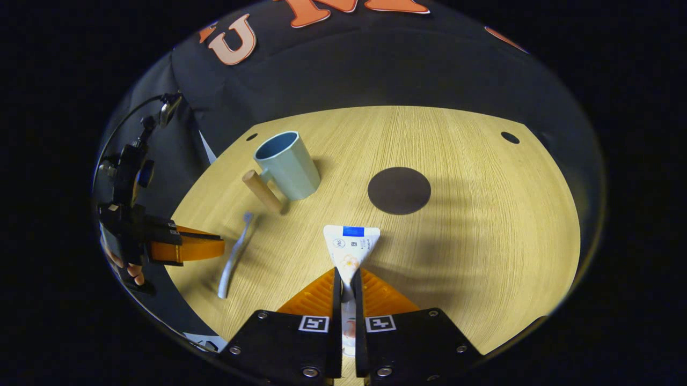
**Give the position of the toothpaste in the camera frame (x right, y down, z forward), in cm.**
(0.4, 5.0, 14.0)

